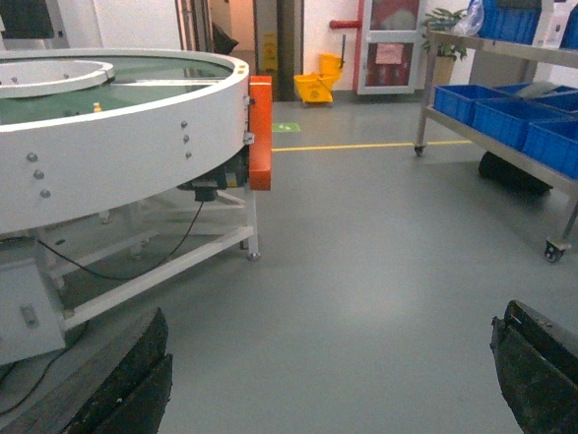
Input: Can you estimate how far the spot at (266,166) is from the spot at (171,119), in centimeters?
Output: 48.9
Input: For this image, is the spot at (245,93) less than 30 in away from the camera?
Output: No
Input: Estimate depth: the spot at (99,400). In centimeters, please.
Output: 7.3
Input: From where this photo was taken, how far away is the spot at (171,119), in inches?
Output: 43.1
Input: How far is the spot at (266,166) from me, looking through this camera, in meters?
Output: 1.520
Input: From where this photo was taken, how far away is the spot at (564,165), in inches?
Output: 70.4
